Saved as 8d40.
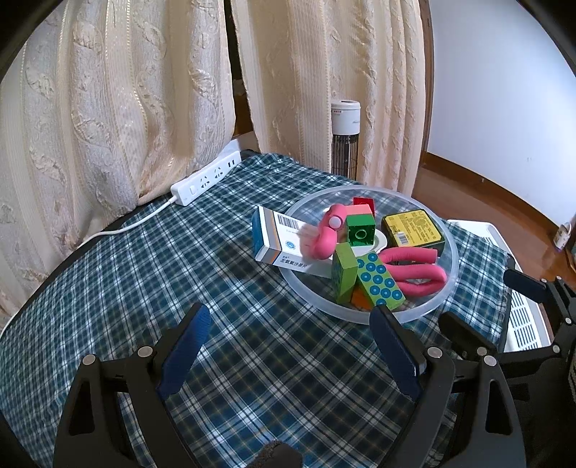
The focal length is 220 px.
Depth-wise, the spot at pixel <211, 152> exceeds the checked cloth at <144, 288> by 14 cm.
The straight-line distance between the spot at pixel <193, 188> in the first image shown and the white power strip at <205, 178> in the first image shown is 4 cm.
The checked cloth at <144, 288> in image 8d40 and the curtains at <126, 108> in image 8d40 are 33 cm apart.
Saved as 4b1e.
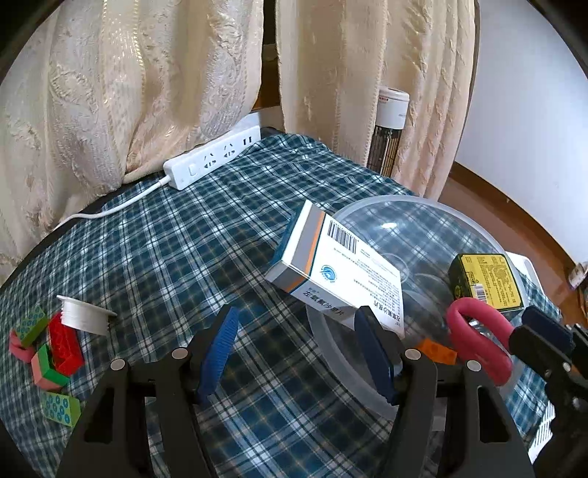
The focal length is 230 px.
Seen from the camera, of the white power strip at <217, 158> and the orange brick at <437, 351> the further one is the white power strip.
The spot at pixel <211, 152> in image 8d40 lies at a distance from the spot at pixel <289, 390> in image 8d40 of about 42 cm.
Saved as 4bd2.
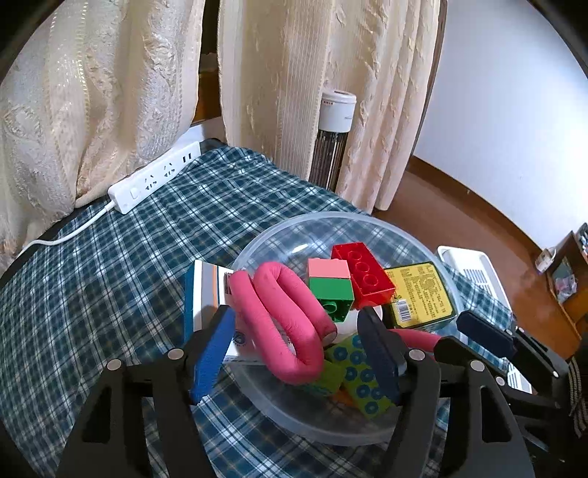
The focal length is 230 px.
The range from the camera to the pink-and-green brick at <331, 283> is 16 cm.
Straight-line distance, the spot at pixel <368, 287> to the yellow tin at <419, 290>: 6 cm.
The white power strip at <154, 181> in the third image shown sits 30 cm from the camera.
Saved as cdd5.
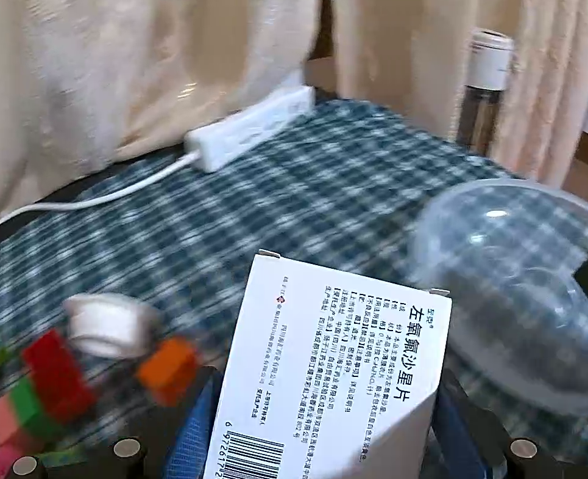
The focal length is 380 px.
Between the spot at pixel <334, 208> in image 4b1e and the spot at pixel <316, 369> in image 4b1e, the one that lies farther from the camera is the spot at pixel <334, 208> in image 4b1e.
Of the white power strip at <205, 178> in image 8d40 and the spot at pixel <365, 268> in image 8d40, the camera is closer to the spot at pixel <365, 268> in image 8d40.
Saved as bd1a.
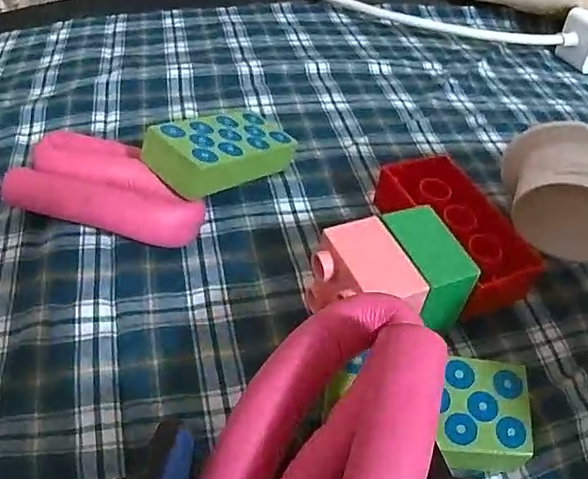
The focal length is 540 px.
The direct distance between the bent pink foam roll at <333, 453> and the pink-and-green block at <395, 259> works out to 7 cm.
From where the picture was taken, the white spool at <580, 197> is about 18 cm away.
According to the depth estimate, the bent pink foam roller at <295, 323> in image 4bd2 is 12 cm from the camera.
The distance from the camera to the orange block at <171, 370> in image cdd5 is 19 cm.
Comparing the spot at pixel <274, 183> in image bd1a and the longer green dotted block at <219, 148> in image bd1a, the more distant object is the spot at pixel <274, 183> in image bd1a.
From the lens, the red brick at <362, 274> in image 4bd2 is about 18 cm away.
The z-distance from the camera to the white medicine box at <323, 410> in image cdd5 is 9 cm.
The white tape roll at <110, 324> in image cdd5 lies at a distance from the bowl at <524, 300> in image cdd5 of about 28 cm.
